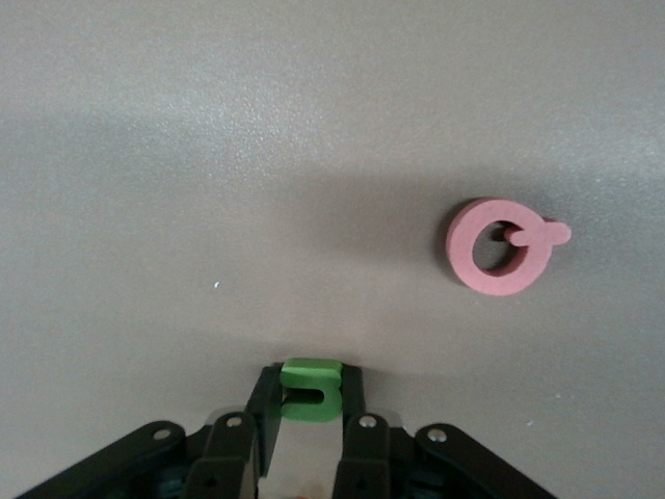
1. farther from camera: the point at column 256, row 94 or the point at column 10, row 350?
The point at column 10, row 350
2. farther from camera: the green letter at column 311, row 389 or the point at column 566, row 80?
The green letter at column 311, row 389
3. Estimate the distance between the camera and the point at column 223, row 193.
148mm
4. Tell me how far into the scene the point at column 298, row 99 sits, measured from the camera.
138mm
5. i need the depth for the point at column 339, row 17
131mm
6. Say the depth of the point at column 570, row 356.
146mm
